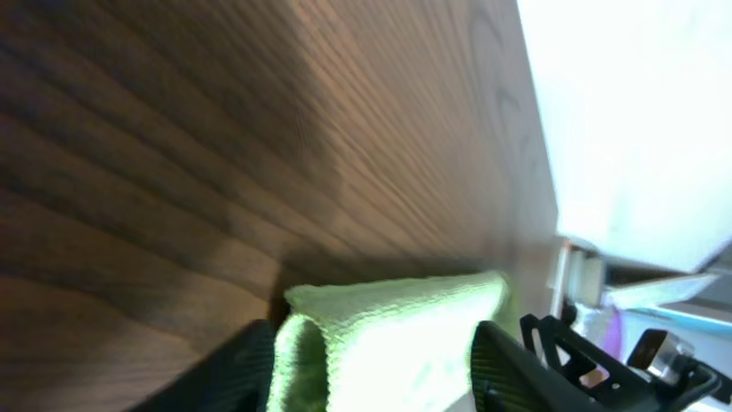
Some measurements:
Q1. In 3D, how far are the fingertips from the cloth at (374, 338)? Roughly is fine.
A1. Around 7 centimetres, I'd say.

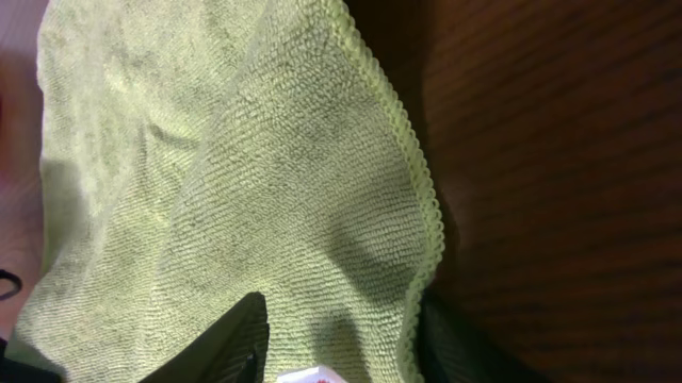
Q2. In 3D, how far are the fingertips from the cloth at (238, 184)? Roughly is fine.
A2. Around 6 centimetres, I'd say.

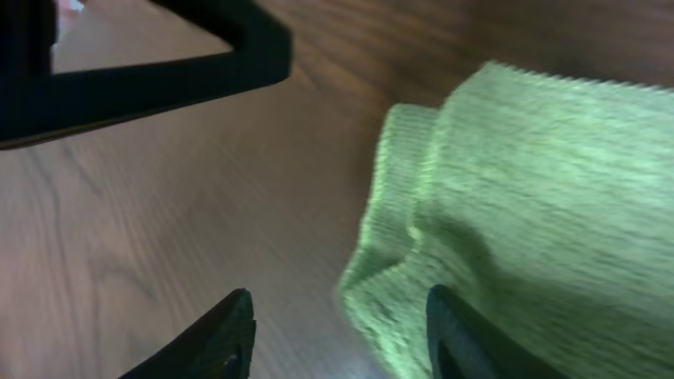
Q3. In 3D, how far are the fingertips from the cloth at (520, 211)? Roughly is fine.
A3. Around 6 centimetres, I'd say.

